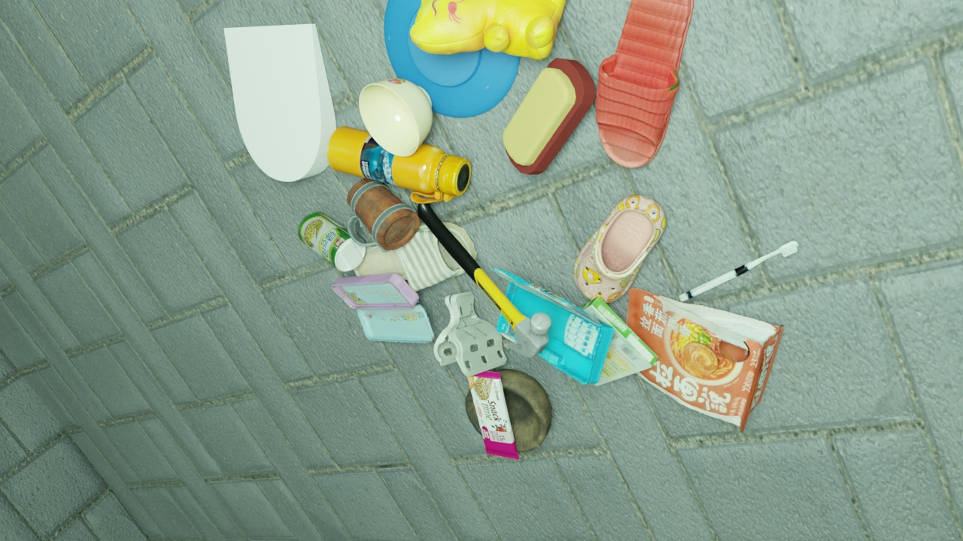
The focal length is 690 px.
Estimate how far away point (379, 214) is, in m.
1.125
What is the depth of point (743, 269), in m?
0.966
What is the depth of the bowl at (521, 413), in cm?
126.8
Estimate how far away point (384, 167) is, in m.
1.076
